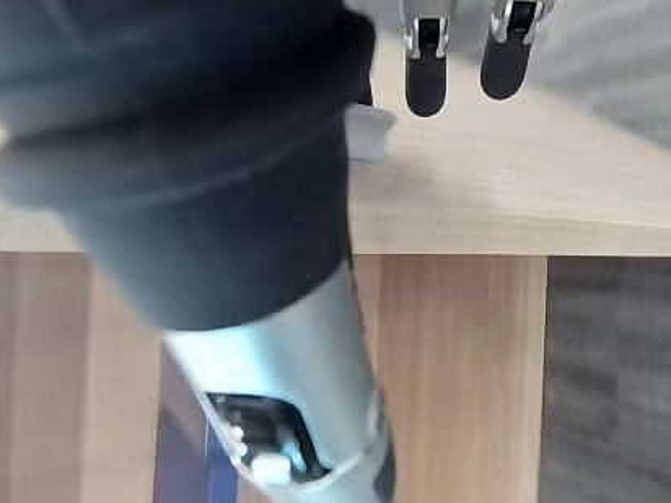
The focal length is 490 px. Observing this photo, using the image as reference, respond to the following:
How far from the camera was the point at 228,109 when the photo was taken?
6.3 cm

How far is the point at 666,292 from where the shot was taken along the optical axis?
0.618 m

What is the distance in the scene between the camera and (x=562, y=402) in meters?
0.735

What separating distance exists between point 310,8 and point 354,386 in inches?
4.78

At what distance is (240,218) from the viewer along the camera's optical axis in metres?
0.073

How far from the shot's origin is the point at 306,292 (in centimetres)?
11.0

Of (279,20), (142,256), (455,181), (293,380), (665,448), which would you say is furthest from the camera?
(665,448)

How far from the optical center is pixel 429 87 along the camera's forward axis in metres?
0.165

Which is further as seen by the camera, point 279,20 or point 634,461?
point 634,461

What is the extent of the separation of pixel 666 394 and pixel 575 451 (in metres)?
0.166

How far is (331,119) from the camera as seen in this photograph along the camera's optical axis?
75 mm

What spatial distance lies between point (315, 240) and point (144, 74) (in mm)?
48

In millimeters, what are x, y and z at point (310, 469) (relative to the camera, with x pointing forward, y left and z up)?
(171, 8, -73)

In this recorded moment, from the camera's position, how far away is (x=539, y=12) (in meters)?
0.149

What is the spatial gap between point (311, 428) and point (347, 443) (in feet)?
0.064

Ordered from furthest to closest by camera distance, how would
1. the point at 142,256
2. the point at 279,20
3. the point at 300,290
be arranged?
the point at 300,290 > the point at 142,256 > the point at 279,20

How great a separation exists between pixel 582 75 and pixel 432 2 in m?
0.688

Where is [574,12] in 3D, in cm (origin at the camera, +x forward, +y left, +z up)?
(71.3, -36.3, 36.6)

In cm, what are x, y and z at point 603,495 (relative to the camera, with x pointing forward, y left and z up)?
(69.4, -38.1, -34.8)

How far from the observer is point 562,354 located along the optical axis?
2.403 feet

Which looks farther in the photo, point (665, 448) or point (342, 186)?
point (665, 448)

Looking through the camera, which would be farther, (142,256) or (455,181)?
(455,181)

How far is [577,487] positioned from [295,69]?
838 mm
